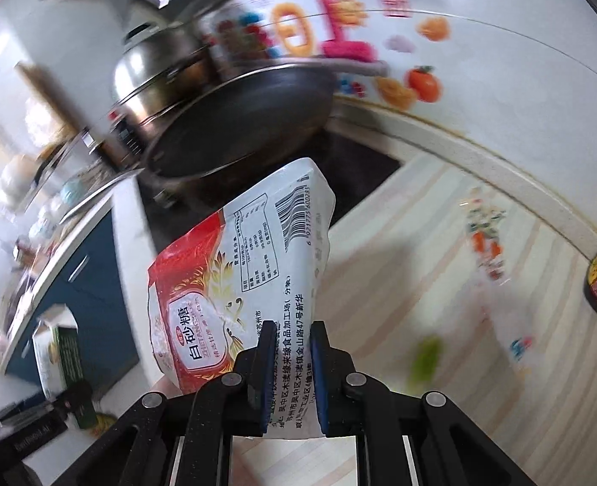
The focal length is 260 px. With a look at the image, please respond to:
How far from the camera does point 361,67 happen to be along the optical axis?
380 mm

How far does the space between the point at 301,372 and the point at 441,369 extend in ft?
0.626

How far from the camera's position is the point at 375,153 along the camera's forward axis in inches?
16.46

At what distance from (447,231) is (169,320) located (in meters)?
0.321

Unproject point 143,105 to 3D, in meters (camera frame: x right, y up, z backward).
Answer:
(-0.375, 0.344, -0.493)

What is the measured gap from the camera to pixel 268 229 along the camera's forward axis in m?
0.133

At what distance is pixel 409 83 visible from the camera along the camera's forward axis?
0.332 m

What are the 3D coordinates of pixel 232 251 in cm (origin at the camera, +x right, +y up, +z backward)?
(-3.7, -0.4, -14.5)

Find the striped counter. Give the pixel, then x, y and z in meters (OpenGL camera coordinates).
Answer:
(442, 270), at (0.167, -0.029, -0.269)

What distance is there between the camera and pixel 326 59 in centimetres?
42.5

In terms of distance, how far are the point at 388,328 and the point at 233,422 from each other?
22.7 cm

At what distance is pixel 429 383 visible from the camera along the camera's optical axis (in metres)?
0.205

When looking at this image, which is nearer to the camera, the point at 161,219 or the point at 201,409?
the point at 201,409

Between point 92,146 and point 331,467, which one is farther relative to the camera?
point 92,146

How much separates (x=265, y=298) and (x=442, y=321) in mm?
211

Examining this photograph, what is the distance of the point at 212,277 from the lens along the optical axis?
0.492 ft

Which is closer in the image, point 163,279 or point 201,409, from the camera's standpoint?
point 201,409

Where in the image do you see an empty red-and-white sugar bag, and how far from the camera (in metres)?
(243,270), 0.136 metres

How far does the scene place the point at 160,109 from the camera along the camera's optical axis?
50.9 cm
